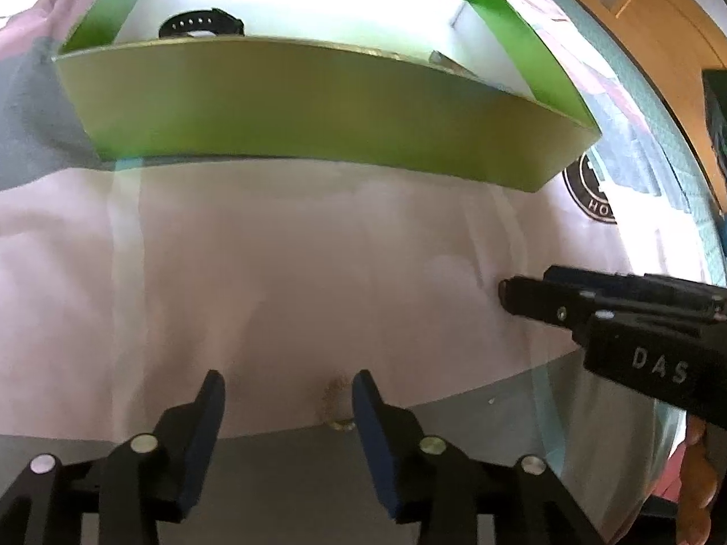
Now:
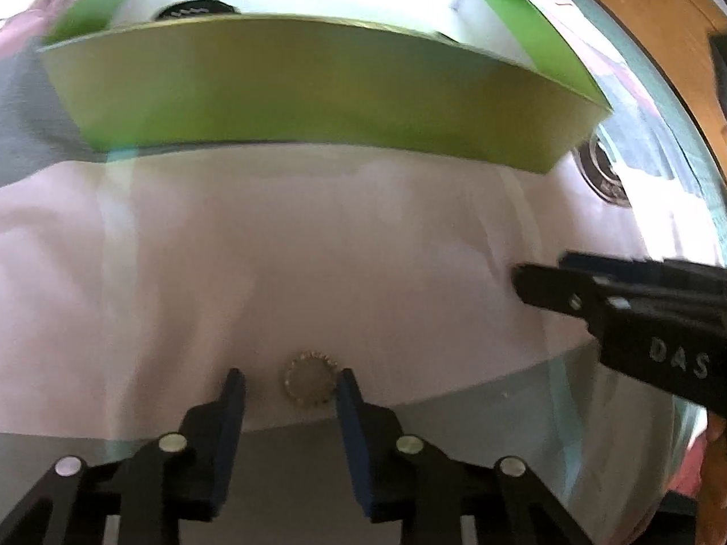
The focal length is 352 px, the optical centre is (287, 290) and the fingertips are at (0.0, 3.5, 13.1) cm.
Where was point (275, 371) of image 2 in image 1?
[282, 377]
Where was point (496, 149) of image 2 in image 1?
[488, 169]
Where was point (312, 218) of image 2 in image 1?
[316, 233]
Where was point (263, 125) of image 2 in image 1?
[269, 142]
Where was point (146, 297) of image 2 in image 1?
[154, 305]
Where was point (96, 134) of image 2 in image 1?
[105, 143]
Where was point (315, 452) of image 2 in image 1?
[320, 453]
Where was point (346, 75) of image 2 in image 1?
[352, 100]
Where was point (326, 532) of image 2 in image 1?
[332, 531]
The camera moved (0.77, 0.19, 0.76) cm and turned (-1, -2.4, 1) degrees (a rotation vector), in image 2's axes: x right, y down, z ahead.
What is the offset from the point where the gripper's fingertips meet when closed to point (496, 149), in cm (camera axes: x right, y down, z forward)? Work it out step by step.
Same point in image 1: (488, 169)
Lens distortion: too large to triangulate
Depth by eye: about 15.6 cm
Right of the camera: about 11.4 cm
Down from the camera: about -7.6 cm
From the fingertips = (right, down, depth) - fingertips = (11.4, -7.6, 15.6) - (0.0, 3.5, 13.1) = (11.4, -11.1, 2.5) cm
Would the fingertips close on that exact spot? no
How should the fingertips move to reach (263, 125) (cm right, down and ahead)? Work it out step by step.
Same point in image 1: (269, 142)
Lens distortion: small
Without the rotation = (269, 142) rotated by (1, 2.4, -1) degrees = (281, 135)
Shift in x = 281 - 263 = 18 px
Pixels from centre = 281 - 287 = -6 px
Depth = (focal length * move right - pixels from centre * move ahead) / shift = (352 * 0.77 - (-6) * 0.76) / 18 = (271.04 - (-4.56)) / 18 = 275.6 / 18 = 15.3 cm
Right of the camera: about -1.1 cm
Down from the camera: about -7.8 cm
From the fingertips = (right, down, depth) - fingertips = (-1.1, -7.8, 15.3) - (0.0, 3.5, 13.1) = (-1.1, -11.3, 2.2) cm
Would the fingertips close on that exact spot? no
